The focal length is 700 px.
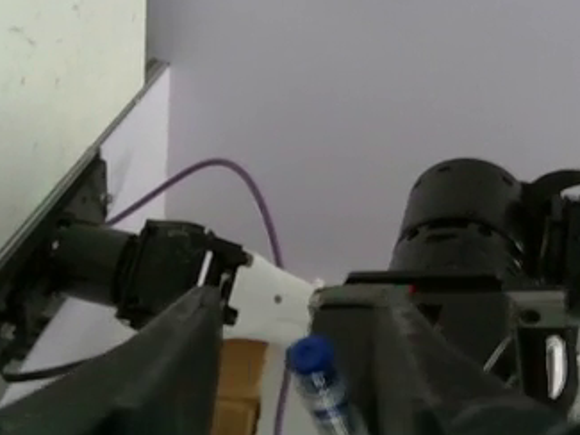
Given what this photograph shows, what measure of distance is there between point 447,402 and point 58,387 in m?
0.05

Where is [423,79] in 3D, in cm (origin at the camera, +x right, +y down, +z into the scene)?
(14.0, -14.4, 72.7)

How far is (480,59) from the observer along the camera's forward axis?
70.1cm

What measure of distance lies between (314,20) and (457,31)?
0.14 meters

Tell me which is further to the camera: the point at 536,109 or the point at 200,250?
the point at 536,109

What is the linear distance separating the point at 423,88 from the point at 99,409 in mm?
688

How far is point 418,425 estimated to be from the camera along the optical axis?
7.7cm

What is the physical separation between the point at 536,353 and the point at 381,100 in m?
0.56

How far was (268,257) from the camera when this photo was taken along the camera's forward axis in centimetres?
90.6

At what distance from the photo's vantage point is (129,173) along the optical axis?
28.62 inches

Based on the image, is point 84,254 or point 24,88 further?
point 84,254

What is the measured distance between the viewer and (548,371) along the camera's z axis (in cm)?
22.5

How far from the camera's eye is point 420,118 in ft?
2.47

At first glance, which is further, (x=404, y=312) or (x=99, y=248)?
(x=99, y=248)

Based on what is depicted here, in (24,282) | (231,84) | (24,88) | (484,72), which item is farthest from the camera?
(231,84)

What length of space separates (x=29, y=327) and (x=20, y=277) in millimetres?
47

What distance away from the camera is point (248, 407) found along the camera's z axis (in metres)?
0.92

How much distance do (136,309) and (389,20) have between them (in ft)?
1.26

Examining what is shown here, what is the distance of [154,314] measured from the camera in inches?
20.64

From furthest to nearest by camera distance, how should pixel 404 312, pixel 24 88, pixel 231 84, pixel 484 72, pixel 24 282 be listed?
pixel 231 84, pixel 484 72, pixel 24 282, pixel 24 88, pixel 404 312

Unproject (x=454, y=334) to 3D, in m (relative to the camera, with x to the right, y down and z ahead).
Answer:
(0.045, 0.032, 0.191)

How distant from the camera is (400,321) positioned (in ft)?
0.38

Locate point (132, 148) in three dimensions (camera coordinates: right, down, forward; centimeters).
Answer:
(-15.9, -7.0, 72.1)
